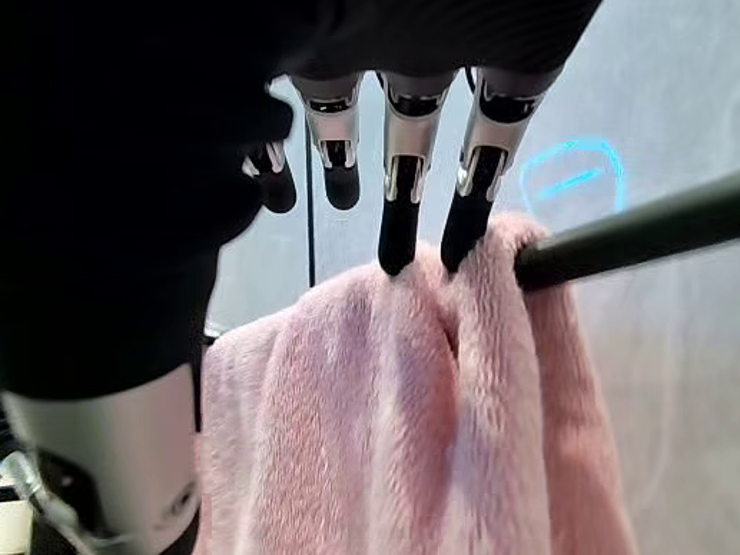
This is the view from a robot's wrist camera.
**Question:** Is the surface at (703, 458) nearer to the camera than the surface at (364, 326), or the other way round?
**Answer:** The surface at (364, 326)

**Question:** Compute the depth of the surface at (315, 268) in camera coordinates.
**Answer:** Roughly 508 mm

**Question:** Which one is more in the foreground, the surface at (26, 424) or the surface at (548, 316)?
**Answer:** The surface at (26, 424)

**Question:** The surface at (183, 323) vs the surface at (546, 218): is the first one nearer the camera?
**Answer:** Yes

